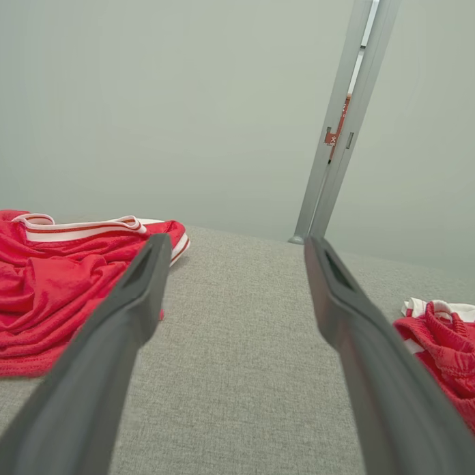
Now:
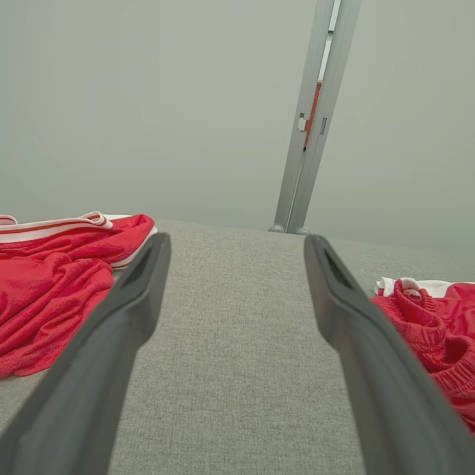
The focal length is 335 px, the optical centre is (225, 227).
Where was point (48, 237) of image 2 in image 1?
[84, 238]
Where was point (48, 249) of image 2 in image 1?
[85, 250]
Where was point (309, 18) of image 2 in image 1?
[342, 34]
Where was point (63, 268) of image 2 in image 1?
[99, 270]
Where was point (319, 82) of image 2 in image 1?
[348, 96]
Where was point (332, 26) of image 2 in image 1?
[364, 41]
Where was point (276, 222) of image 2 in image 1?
[296, 233]
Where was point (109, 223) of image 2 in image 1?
[143, 228]
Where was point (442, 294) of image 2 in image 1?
[473, 319]
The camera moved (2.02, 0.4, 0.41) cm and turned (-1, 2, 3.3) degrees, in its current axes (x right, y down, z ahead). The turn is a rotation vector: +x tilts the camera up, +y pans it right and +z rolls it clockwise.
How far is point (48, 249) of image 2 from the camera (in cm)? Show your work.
Same point in image 1: (85, 250)
Lens distortion: small
Corrected for the turn = (85, 250) rotated by (1, -2, -3.3) degrees = (73, 253)
Parallax in x = 73 - 48 = 25 px
Pixels from centre = 73 - 225 = -152 px
Depth = (focal length * move right - pixels from centre * move ahead) / parallax = (335 * 2.02 - (-152) * 0.41) / 25 = (676.7 - (-62.32)) / 25 = 739.02 / 25 = 29.6 cm
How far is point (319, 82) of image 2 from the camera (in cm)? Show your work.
Same point in image 1: (348, 96)
Lens distortion: small
Corrected for the turn = (348, 96) rotated by (1, -2, -3.3) degrees = (328, 84)
Parallax in x = 328 - 319 = 9 px, too small to triangulate
Estimated depth ~ 67.1 cm
